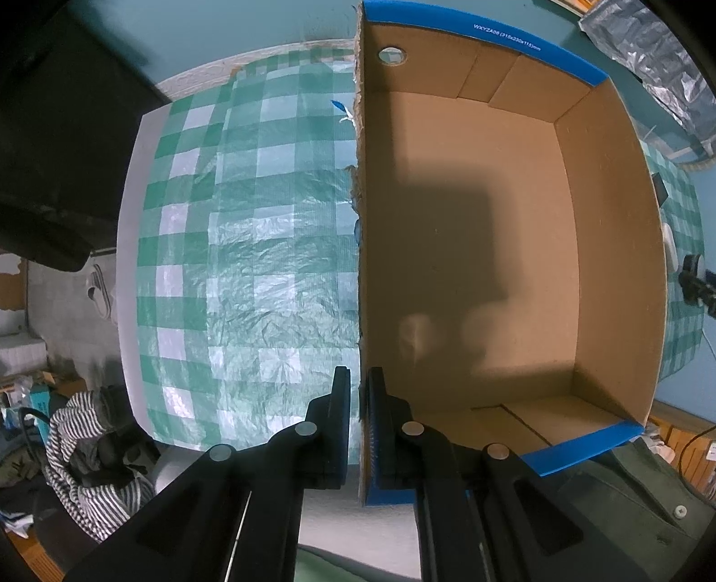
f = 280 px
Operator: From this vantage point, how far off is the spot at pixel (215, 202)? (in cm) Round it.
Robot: about 21 cm
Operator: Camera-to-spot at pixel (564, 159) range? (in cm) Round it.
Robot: about 21 cm
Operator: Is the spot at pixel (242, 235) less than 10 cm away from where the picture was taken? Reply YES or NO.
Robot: NO
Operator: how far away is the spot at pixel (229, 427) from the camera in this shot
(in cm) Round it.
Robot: about 21 cm
